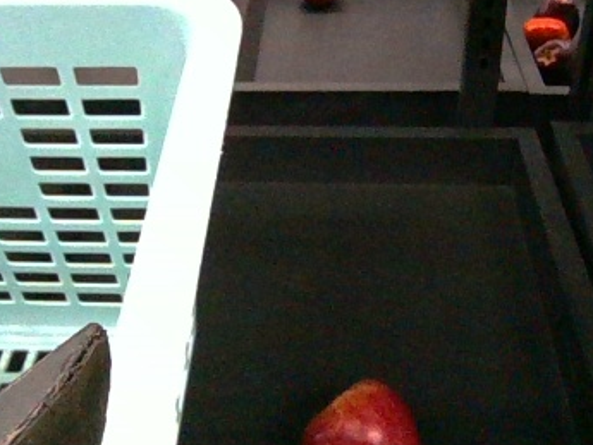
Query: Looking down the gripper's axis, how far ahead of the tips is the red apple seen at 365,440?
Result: 25.4 centimeters forward.
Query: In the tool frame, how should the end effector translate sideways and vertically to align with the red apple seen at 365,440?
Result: 1.3 centimeters right, 31.6 centimeters down.
